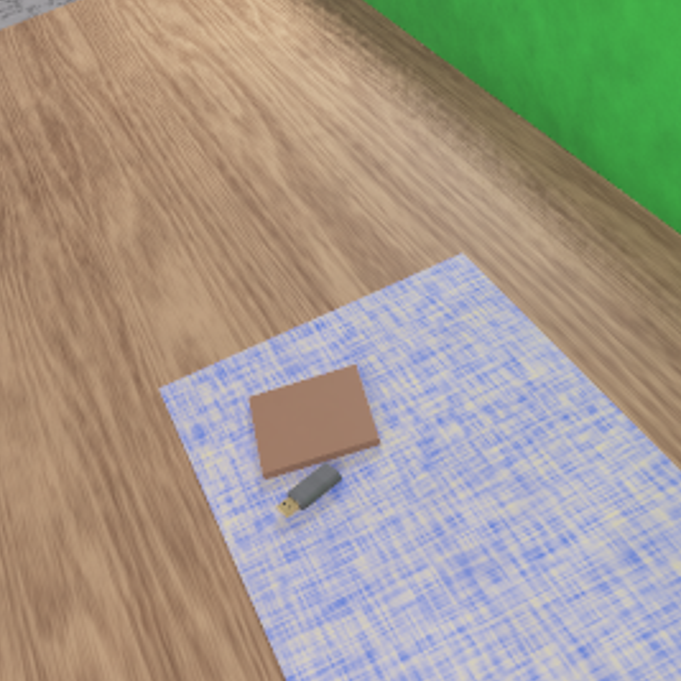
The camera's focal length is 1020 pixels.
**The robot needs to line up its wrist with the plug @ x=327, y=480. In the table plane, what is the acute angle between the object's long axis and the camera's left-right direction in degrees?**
40

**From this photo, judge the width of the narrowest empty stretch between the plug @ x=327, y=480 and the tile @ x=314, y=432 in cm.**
1

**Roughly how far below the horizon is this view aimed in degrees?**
38

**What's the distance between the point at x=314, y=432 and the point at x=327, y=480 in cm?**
6

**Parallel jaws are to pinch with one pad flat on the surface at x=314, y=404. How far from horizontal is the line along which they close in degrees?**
90

